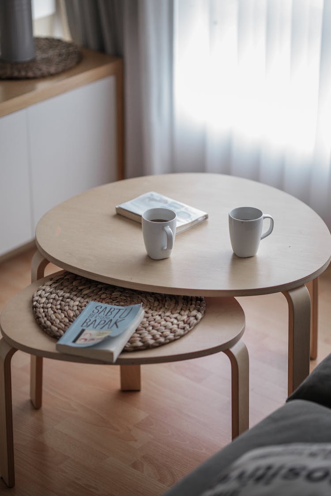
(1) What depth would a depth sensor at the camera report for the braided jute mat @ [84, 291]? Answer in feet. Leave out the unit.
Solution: 7.4
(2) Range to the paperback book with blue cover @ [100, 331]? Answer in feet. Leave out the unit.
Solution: 6.8
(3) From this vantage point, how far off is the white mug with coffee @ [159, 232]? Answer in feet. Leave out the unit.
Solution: 7.3
